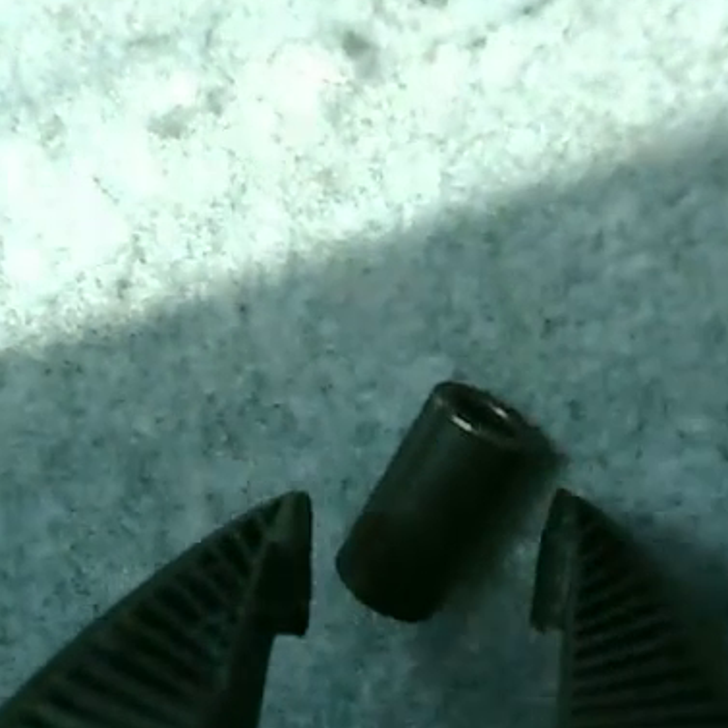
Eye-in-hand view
Seen from the camera, the black sleeve lies at a depth of 5 in.
